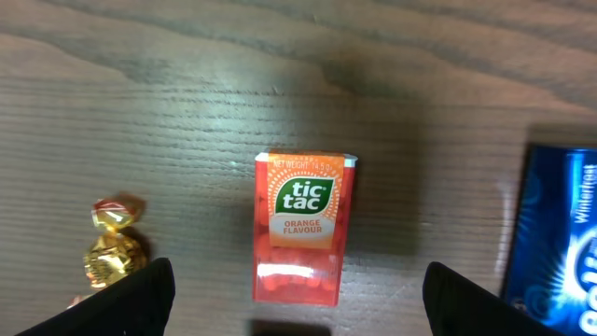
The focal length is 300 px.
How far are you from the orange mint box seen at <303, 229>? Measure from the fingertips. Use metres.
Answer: approx 0.027 m
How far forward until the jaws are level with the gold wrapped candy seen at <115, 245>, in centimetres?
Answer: Still 2.3 cm.
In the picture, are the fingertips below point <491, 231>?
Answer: Yes.
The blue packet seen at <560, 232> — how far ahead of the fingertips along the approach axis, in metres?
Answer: Approx. 0.023 m.
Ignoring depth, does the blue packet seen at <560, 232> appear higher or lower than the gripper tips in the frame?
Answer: The blue packet seen at <560, 232> is higher in the frame.
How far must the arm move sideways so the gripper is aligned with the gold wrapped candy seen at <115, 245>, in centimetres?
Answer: About 7.6 cm left.
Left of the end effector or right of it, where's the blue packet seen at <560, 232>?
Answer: Confirmed: right.
